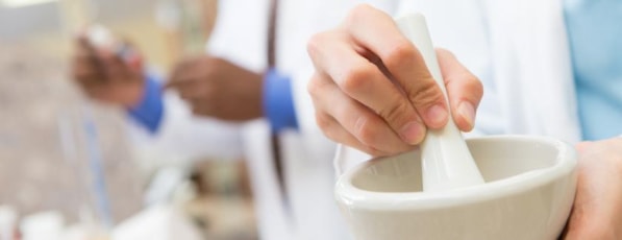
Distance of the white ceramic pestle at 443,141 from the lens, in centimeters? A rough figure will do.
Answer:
69 centimeters
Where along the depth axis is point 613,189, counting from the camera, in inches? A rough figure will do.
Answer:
26 inches
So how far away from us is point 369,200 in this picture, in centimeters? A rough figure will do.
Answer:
64 centimeters
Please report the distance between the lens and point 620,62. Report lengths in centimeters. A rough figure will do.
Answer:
80 centimeters
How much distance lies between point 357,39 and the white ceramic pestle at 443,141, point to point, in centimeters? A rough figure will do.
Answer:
9 centimeters
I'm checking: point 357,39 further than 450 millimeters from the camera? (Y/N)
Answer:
Y
